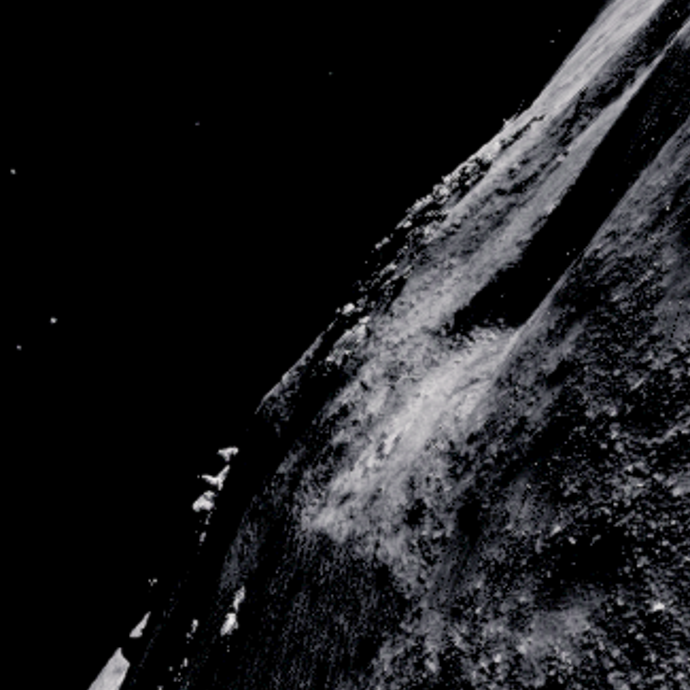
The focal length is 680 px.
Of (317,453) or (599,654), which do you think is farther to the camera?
(317,453)

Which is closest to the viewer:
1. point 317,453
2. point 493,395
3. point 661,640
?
point 661,640

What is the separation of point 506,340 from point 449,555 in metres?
7.83

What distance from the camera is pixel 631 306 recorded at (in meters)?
6.17

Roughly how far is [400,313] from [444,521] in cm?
2144

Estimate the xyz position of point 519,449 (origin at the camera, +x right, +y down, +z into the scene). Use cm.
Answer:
(192, 114, 715)

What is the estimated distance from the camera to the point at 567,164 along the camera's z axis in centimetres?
2033

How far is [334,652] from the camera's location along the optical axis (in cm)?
981

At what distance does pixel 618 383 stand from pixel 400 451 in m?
9.19

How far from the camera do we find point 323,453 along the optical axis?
2393 centimetres

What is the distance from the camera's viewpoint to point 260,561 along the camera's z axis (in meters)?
24.1

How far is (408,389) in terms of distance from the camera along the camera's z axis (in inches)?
773

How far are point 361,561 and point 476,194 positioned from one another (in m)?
25.7

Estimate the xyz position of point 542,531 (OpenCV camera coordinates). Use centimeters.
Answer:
(163, 154, 531)

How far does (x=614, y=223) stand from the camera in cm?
861

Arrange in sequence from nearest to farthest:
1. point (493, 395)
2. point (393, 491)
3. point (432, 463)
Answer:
point (493, 395) < point (432, 463) < point (393, 491)

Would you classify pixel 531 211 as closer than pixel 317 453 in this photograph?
Yes

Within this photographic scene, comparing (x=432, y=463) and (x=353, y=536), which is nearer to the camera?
(x=432, y=463)

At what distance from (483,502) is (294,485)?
1914 centimetres

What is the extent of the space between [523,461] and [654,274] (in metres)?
2.27

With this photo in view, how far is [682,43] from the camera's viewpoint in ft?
38.1

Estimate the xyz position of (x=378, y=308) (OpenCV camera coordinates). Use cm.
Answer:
(189, -171, 3383)

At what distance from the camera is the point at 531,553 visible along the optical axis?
17.3 ft
